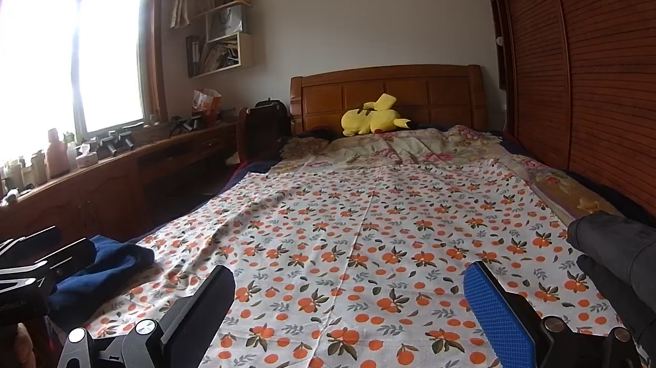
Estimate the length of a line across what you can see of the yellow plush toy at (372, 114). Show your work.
Actual size ~ 38.1 cm
Edge pixels: (341, 120), (395, 110)
Apparent size = sqrt((395 - 341)**2 + (120 - 110)**2) = 55 px
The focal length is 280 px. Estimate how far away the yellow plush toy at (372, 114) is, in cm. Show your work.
Distance from the camera = focal length * actual size / apparent size = 280 * 38.1 / 55 = 194.0 cm
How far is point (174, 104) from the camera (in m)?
1.950
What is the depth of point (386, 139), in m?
1.775
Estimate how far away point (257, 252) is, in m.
0.653
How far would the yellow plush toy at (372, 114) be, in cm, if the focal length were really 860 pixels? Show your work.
Distance from the camera = focal length * actual size / apparent size = 860 * 38.1 / 55 = 595.7 cm
